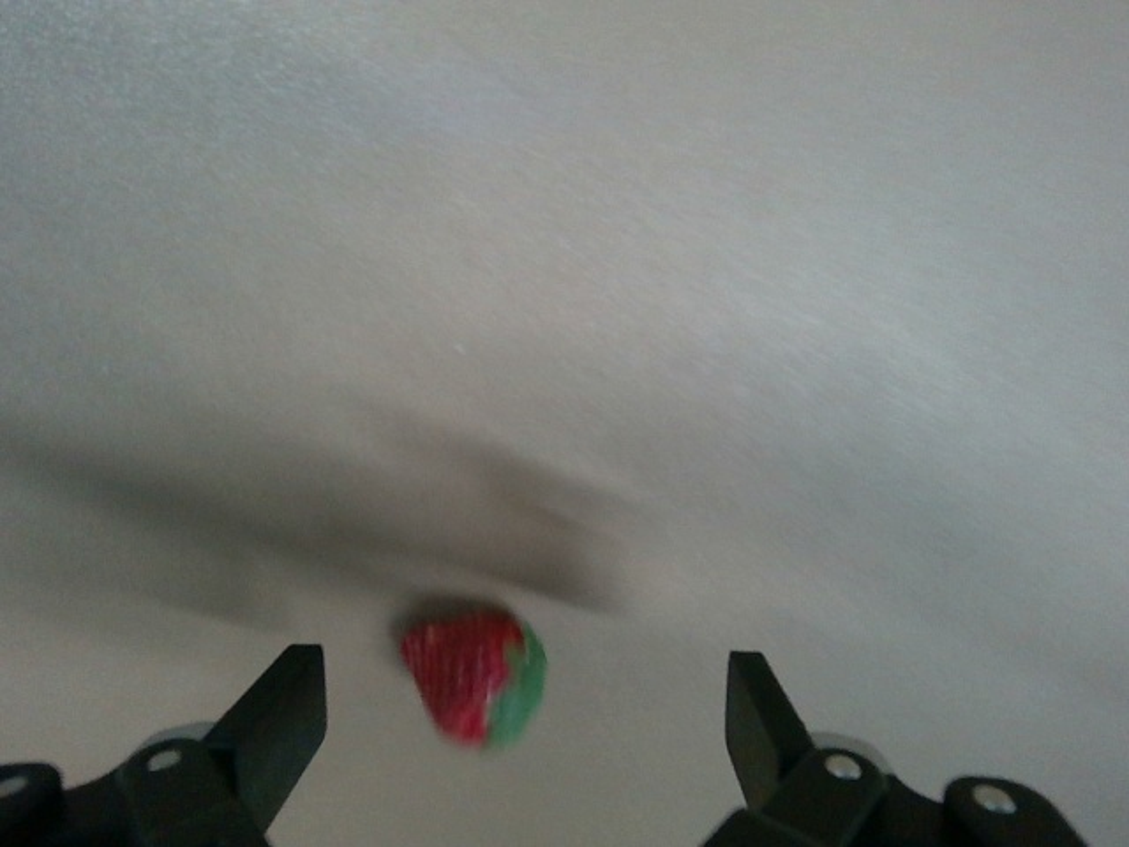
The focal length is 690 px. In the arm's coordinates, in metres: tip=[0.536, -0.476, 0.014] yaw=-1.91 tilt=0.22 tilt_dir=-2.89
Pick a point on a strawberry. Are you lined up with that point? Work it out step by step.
Strawberry: at (477, 662)
Spot straight below the gripper: (525, 675)
Offset right in the picture ≈ -0.011 m
Offset up in the picture ≈ 0.005 m
Picture right, in the arm's axes = (cos(yaw), sin(yaw)) = (cos(-1.91), sin(-1.91)) = (-0.333, -0.943)
Picture up, in the arm's axes = (-sin(yaw), cos(yaw)) = (0.943, -0.333)
Move = offset right × picture right + offset up × picture up = -0.011 × (-0.333, -0.943) + 0.005 × (0.943, -0.333) = (0.008, 0.009) m
Target = tip + move = (0.536, -0.476) + (0.008, 0.009) = (0.544, -0.467) m
Distance to move = √(0.008² + 0.009²) = 0.012 m
Lined up (within 0.02 m)? 0.012 < 0.02, so yes
